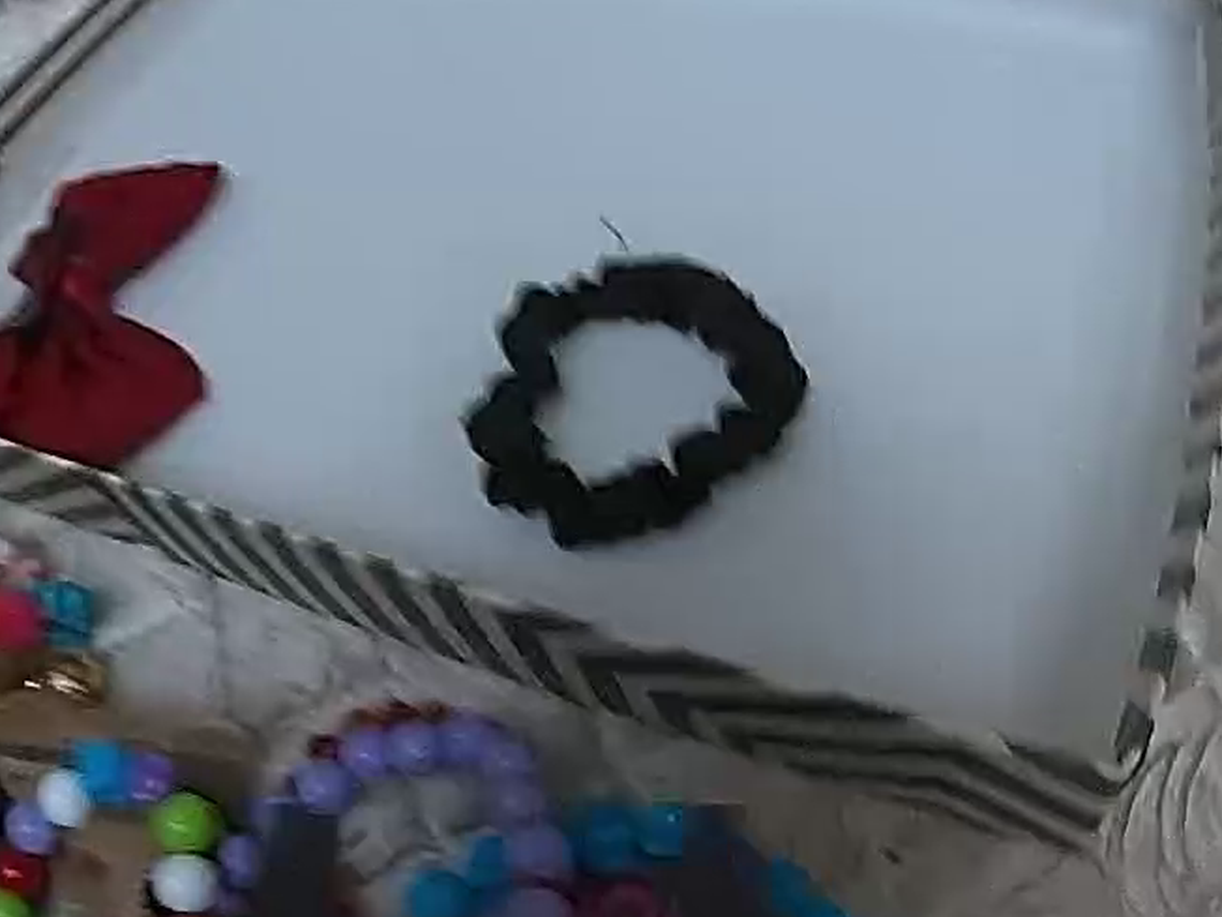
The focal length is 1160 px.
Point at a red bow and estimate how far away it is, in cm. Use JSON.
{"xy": [72, 379], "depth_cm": 25.9}
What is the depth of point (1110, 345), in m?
0.200
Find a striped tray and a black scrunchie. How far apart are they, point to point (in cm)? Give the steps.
Striped tray: pixel (988, 692), depth ≈ 17.2 cm
Black scrunchie: pixel (675, 295), depth ≈ 22.5 cm
Gap across the image ≈ 8.5 cm
Depth gap = 22.5 − 17.2 = 5.3 cm
Straight-line distance = √(gap across the image² + depth gap²) = √(8.5² + 5.3²) = 10.0 cm
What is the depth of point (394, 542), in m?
0.225
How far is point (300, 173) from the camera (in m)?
0.300
